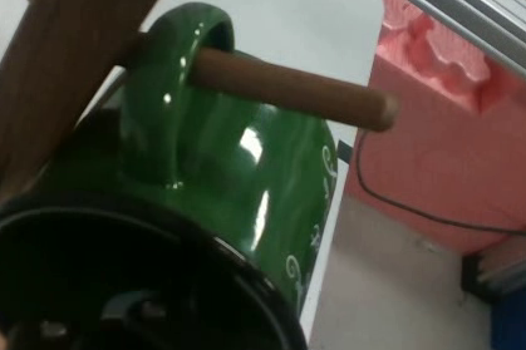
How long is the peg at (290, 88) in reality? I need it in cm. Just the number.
4.8
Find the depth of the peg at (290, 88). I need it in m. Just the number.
0.170
